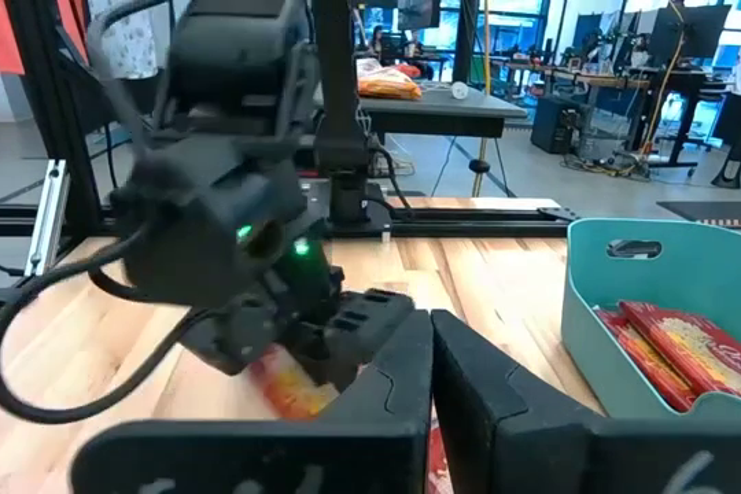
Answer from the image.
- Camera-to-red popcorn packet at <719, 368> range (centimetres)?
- The camera is 36.3 centimeters from the red popcorn packet at <719, 368>.
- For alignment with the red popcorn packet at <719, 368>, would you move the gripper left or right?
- For the red popcorn packet at <719, 368>, it's right.
